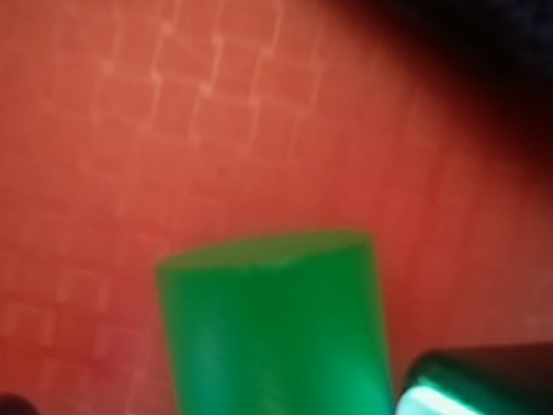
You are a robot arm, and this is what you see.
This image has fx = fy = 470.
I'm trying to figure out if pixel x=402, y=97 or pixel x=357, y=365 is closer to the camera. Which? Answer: Pixel x=357, y=365 is closer to the camera.
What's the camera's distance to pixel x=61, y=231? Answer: That's 0.074 meters.
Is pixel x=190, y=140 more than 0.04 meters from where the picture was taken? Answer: yes
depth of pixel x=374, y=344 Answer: Approximately 0.062 meters.
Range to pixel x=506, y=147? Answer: Somewhere near 0.082 meters.
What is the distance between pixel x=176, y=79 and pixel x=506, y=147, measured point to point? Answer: I get 0.056 meters.
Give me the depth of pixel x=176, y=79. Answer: Looks like 0.076 meters.
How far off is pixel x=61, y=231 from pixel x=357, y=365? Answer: It comes to 0.050 meters.
